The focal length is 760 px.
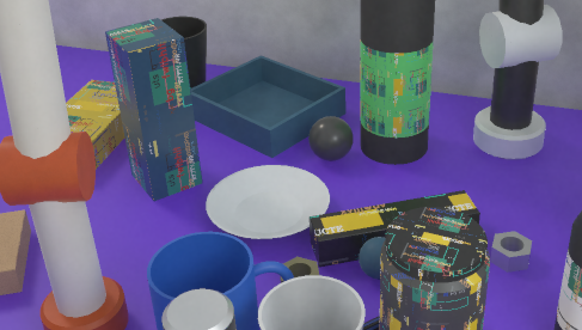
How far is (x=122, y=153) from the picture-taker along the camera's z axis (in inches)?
39.91

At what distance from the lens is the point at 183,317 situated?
0.569 metres

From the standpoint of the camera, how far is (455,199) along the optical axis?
0.834 metres

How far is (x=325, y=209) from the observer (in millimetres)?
854

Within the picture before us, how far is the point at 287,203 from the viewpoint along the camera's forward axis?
896 millimetres

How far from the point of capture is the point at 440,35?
1.079 meters

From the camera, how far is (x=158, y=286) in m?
0.698

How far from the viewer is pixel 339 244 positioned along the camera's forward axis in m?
0.795

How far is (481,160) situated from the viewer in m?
0.957
